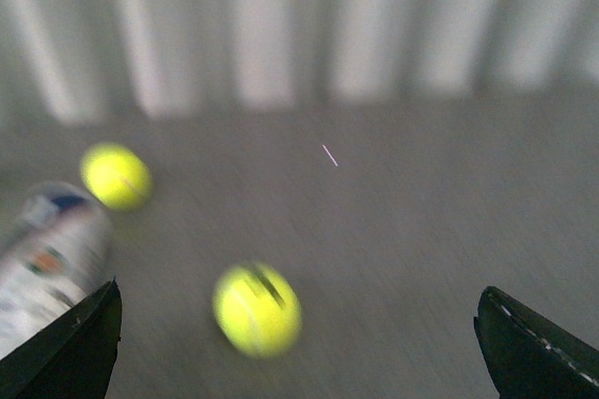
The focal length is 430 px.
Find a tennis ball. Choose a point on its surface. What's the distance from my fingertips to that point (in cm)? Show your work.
Where the fingertips would meet: pixel (291, 295), depth ≈ 10.0 cm
Tennis ball: pixel (255, 306), depth ≈ 32.9 cm
Forward = object depth - fingertip depth = 32.9 - 10.0 = 22.9 cm
Right of the fingertips ≈ -1.0 cm
Down from the fingertips ≈ 6.0 cm
Straight-line distance = √(forward² + right² + down²) = √(22.9² + (-1.0)² + 6.0²) = 23.7 cm
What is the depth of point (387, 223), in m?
0.532
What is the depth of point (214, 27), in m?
0.615
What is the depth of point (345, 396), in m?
0.339
